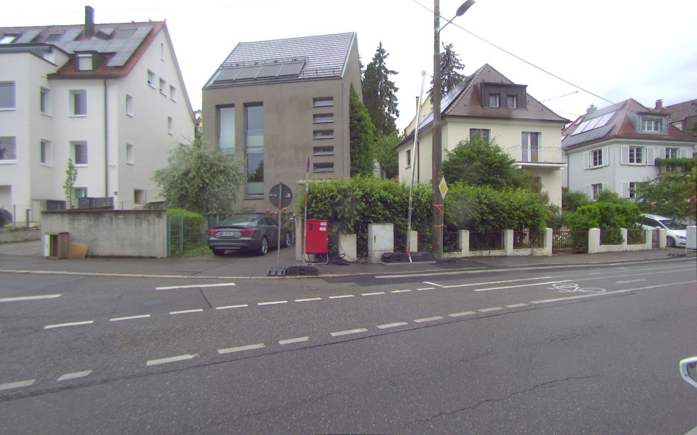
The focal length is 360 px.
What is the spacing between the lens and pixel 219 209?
50.4 feet

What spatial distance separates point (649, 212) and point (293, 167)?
920 inches

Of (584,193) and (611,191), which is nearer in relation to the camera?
(611,191)

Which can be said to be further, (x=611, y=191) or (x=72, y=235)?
(x=611, y=191)

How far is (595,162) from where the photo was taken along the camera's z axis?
32879 millimetres

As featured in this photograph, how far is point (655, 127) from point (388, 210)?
3457 cm

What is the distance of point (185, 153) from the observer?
46.3ft

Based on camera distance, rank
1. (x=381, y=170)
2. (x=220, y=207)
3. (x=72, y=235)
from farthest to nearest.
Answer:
(x=381, y=170) → (x=220, y=207) → (x=72, y=235)

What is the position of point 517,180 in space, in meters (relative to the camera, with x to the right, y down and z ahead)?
(8.79, -2.00, 18.83)

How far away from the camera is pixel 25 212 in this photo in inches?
803

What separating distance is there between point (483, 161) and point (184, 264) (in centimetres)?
1491

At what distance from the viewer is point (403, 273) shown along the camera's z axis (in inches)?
368

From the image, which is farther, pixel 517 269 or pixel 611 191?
pixel 611 191

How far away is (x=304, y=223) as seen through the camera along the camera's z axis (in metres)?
9.08

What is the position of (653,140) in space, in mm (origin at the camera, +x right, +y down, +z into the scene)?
(27069, -6855, 31944)

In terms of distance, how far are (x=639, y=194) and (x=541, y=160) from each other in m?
9.01

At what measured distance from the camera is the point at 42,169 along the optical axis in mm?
21416

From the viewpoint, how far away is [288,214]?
1725 cm

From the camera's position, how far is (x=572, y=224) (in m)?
18.1

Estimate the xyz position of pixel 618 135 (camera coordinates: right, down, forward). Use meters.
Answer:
(23.12, -7.06, 30.98)

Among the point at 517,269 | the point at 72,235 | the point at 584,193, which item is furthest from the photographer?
the point at 584,193

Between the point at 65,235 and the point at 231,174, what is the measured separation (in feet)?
19.8

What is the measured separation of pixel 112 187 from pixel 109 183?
0.32 m
